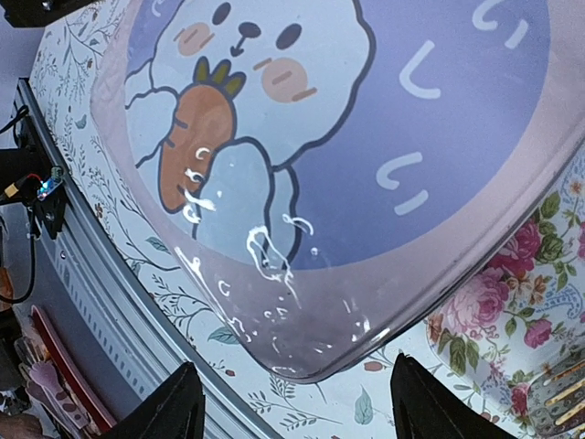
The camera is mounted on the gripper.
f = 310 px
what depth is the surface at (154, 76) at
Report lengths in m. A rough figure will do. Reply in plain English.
The estimated depth of the surface at (154, 76) from the camera is 0.11 m.
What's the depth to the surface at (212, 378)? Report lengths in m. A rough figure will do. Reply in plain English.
From where the picture was taken, the surface at (212, 378) is about 0.21 m away.
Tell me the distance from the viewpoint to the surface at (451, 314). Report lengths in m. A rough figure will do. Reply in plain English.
Looking through the camera, the surface at (451, 314) is about 0.13 m away.
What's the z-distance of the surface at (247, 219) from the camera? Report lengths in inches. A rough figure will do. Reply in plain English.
The surface at (247, 219) is at a depth of 4 in.
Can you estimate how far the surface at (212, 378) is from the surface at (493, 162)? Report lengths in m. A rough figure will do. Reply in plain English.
The real-world distance between the surface at (493, 162) and the surface at (212, 378) is approximately 0.22 m.
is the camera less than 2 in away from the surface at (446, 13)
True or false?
False.
